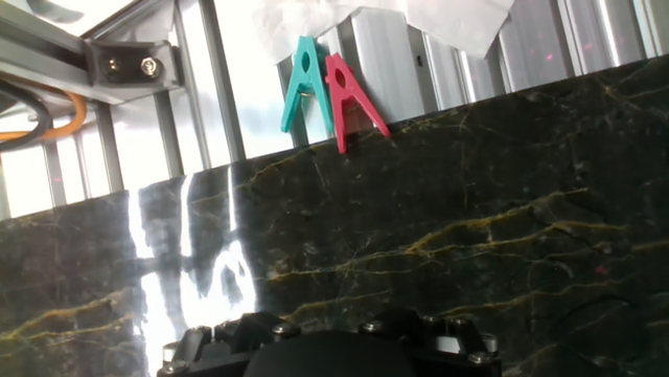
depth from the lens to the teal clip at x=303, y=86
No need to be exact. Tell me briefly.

The teal clip at x=303, y=86 sits about 27cm away.

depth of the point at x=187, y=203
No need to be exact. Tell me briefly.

The point at x=187, y=203 sits about 29cm away.

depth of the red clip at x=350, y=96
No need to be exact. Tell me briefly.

The red clip at x=350, y=96 sits about 26cm away.

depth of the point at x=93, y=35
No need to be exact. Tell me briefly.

The point at x=93, y=35 sits about 28cm away.

